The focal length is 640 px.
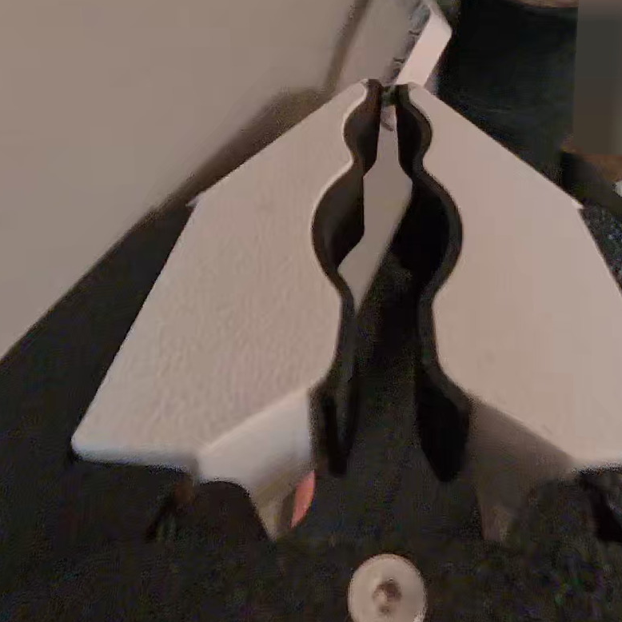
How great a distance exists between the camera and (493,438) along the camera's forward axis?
7.1 cm

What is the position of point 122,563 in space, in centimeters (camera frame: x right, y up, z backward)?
(-1.4, -1.9, -6.1)

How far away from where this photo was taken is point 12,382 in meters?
0.079

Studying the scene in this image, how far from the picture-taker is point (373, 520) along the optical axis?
248 millimetres

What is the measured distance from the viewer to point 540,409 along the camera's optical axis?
0.230ft

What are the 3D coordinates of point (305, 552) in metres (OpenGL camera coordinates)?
(0.000, -0.019, -0.060)

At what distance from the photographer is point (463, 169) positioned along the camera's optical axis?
0.101 meters

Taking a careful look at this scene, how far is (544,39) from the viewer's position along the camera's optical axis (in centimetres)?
25.5

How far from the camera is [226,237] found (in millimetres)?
93

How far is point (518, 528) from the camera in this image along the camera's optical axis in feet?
0.205

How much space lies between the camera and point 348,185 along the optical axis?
10.1 cm
